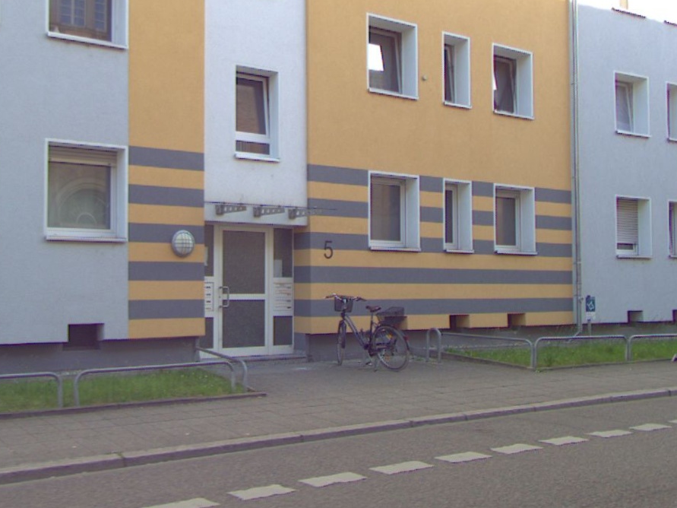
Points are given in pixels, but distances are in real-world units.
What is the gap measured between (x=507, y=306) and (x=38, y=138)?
1020 centimetres

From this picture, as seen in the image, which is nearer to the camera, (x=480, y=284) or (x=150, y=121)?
(x=150, y=121)

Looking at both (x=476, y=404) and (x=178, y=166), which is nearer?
(x=476, y=404)

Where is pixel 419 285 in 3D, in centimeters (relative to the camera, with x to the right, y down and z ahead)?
(147, 57, 1465)

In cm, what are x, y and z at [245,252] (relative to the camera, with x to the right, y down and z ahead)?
(-160, -2, 1268)

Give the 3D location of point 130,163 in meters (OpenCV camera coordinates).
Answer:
(-3.08, -1.29, 10.79)

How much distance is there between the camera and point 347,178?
13.6 metres

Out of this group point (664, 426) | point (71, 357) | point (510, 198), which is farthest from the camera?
point (510, 198)

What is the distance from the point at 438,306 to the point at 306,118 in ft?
14.7

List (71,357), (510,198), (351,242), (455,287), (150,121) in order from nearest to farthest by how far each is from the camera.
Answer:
(71,357)
(150,121)
(351,242)
(455,287)
(510,198)

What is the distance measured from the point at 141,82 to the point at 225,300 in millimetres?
3682

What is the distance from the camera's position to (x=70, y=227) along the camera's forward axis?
10.5m

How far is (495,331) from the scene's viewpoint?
53.5 ft

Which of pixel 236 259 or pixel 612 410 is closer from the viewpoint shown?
pixel 612 410

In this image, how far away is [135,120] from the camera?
10878 millimetres

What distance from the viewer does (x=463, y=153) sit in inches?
614

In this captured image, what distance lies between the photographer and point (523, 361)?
12616 millimetres

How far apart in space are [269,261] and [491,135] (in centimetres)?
579

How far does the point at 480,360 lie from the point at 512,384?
2101 millimetres

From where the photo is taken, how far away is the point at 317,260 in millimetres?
13065

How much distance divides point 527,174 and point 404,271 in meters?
4.13

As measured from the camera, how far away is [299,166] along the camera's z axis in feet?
42.5

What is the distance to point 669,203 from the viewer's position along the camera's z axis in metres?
20.4
